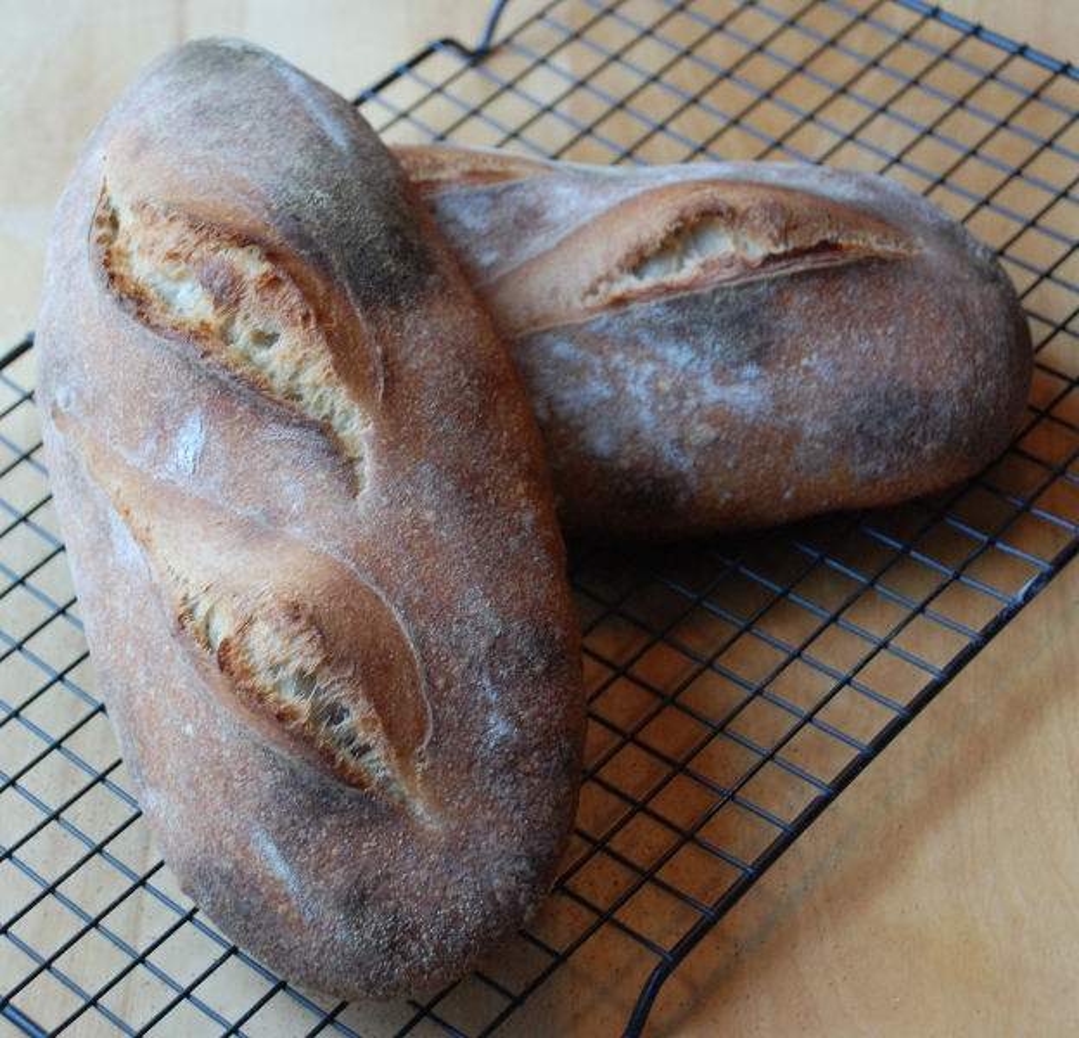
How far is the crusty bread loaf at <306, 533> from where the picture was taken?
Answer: 497 mm
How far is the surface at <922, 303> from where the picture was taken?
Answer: 563 mm
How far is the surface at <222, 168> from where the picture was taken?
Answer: 540 mm
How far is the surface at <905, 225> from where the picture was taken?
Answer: 580 mm
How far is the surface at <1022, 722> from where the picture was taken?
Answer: 545 mm
